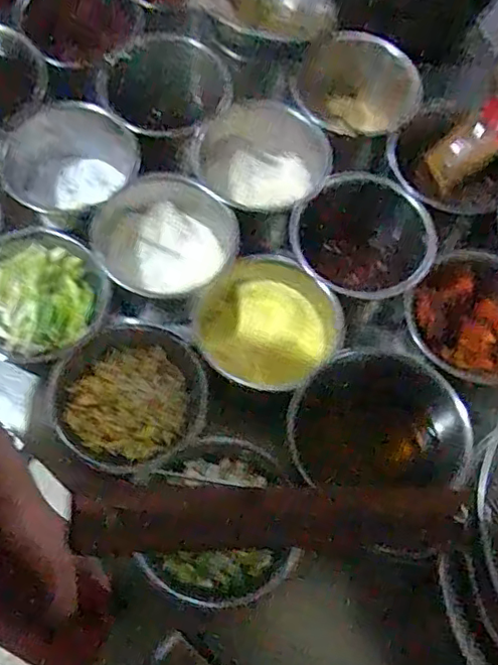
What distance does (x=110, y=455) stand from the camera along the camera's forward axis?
60.7 centimetres

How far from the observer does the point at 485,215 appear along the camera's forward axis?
720 millimetres

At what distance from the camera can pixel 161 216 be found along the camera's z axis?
73.2 cm

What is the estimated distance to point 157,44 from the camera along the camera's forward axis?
2.684 ft

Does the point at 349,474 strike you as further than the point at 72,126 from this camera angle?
No

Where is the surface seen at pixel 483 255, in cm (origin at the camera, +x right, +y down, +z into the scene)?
(26.5, -8.2, 70.6)

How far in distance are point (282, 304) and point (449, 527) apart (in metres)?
0.29

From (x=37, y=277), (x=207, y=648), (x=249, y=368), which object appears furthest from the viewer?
(x=37, y=277)

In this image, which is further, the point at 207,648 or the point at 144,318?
the point at 144,318

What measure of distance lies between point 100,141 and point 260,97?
20.5 cm

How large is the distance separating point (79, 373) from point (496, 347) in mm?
467

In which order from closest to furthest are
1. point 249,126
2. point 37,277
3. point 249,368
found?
1. point 249,368
2. point 37,277
3. point 249,126

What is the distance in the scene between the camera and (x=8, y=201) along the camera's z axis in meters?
0.73

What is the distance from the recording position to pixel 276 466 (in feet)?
1.96

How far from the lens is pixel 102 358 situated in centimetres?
66.1

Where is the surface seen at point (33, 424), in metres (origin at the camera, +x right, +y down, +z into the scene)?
(-0.231, 0.099, 0.605)

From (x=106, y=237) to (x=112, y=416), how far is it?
232 millimetres

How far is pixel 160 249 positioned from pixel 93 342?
141mm

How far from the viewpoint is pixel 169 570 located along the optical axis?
0.55 m

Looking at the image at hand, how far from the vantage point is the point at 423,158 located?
802mm

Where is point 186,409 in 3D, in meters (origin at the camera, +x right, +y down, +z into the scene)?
(-0.070, 0.086, 0.631)

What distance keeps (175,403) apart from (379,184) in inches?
14.01
